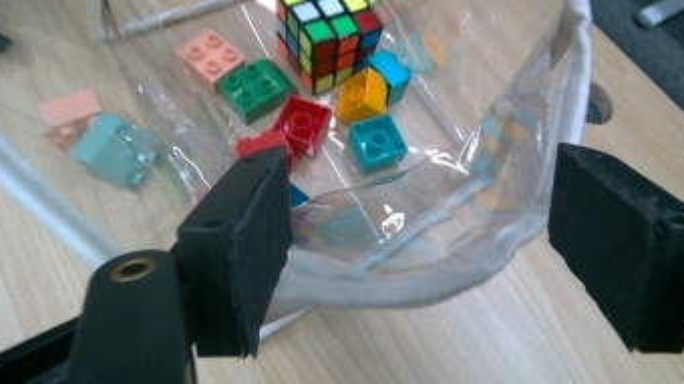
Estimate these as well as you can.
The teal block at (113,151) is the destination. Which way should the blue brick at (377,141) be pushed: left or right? left
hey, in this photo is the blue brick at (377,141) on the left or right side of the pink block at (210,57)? right
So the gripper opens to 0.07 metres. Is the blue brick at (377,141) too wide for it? no
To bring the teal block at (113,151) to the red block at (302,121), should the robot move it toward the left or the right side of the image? right
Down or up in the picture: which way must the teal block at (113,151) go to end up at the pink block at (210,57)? up
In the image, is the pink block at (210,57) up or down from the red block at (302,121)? up
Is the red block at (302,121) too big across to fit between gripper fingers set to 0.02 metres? yes
